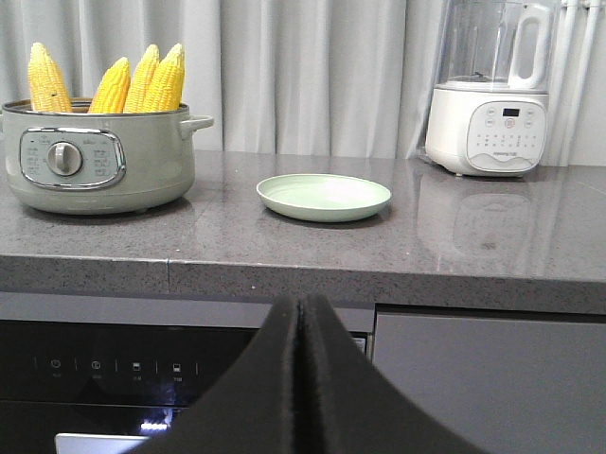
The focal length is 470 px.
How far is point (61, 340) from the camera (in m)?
0.54
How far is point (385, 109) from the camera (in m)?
1.07
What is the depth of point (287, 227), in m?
0.61
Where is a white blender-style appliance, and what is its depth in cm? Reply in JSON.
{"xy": [490, 90], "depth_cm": 87.5}
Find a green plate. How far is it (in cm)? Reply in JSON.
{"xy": [324, 196], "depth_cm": 73.0}
